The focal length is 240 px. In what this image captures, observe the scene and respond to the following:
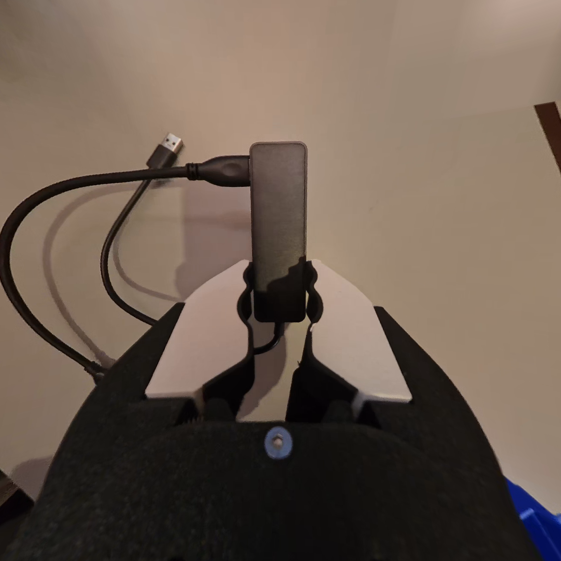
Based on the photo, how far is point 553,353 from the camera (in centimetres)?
24.9

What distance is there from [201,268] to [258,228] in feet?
0.313

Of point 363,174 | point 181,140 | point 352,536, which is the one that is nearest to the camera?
point 352,536

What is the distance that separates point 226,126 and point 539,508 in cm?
35.1

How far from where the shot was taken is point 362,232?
8.43 inches

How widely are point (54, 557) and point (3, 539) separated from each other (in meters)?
0.435

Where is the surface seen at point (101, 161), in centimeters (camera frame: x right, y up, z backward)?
(-14.2, 9.5, -18.6)

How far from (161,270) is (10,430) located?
0.637 feet

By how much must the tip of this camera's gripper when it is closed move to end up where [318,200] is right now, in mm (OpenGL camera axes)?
(33, 60, -63)

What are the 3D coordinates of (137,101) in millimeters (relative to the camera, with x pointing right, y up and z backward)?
(-111, 140, -183)

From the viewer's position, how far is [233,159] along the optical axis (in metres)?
0.128

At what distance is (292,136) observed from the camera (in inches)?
7.78

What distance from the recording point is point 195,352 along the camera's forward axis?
0.073 meters

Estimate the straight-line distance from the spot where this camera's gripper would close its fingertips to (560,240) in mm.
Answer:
292

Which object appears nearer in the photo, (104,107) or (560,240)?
(104,107)

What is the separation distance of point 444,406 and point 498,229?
9.76 inches

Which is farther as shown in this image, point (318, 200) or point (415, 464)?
point (318, 200)

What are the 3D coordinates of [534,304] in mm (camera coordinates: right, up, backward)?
(258, -25, -239)

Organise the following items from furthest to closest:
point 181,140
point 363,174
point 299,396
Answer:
point 299,396 > point 363,174 > point 181,140

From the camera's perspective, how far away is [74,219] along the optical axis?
0.623 feet

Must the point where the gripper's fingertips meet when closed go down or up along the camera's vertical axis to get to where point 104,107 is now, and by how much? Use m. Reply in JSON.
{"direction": "up", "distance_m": 0.124}

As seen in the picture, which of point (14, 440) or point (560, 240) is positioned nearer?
point (14, 440)

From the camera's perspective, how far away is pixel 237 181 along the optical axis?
130 millimetres

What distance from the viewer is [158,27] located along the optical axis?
17.8cm

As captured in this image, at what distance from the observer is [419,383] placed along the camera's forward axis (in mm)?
65

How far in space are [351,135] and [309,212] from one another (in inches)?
2.91

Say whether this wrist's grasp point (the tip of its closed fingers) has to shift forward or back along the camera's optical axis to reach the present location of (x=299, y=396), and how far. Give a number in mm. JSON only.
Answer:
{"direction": "forward", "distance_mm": 85}
